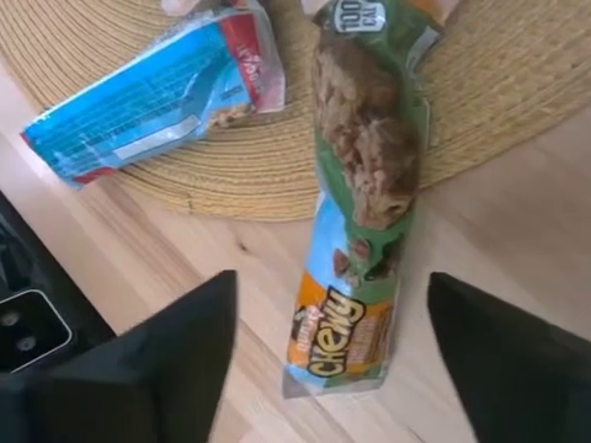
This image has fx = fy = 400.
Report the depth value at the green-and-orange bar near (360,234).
105 mm
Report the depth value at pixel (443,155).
112 mm
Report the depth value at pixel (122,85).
140 mm
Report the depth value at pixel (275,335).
169 mm
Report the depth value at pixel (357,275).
110 mm
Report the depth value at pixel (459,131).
108 mm
